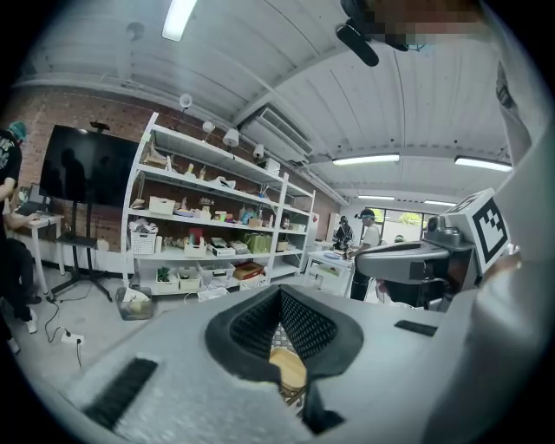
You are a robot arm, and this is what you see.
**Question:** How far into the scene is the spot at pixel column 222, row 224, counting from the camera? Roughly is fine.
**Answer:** 1.5 meters

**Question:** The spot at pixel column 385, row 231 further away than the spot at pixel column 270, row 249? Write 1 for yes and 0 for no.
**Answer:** 1

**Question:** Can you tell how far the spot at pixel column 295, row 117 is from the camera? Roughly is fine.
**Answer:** 1.8 meters

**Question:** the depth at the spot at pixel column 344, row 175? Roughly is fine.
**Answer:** 3.6 meters

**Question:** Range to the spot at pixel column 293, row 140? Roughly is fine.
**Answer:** 2.1 meters

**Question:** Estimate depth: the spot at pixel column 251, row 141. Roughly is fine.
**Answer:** 2.2 meters

